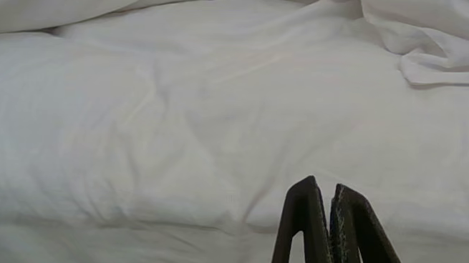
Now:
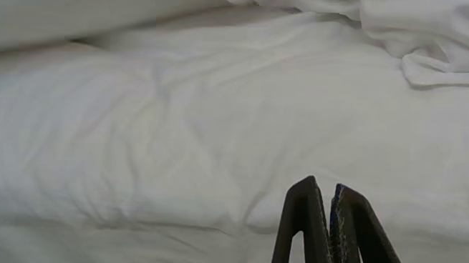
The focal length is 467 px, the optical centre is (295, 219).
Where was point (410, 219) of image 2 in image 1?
[409, 219]
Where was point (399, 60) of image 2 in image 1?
[398, 59]
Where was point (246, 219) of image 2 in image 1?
[246, 218]
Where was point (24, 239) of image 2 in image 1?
[25, 238]
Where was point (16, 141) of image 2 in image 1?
[17, 140]
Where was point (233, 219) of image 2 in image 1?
[234, 218]
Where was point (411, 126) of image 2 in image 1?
[410, 125]
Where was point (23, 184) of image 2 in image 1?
[23, 183]
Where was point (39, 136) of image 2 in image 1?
[40, 136]
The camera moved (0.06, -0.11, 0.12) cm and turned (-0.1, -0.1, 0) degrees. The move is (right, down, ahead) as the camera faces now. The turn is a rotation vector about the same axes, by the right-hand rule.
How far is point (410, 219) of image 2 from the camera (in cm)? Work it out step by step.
Same point in image 1: (409, 219)
Lens distortion: small
With the camera's turn undone = (409, 219) rotated by (0.1, 0.1, 0) degrees = (410, 218)
Disparity in y = 218 − 219 = -1 px, too small to triangulate
Estimated depth ≈ 29.2 cm
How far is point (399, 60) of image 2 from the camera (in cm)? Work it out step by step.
Same point in image 1: (398, 59)
Lens distortion: small
With the camera's turn undone = (398, 59) rotated by (0.1, 0.1, 0) degrees = (399, 58)
Disparity in y = 58 − 60 = -2 px, too small to triangulate
Estimated depth ≈ 35.7 cm
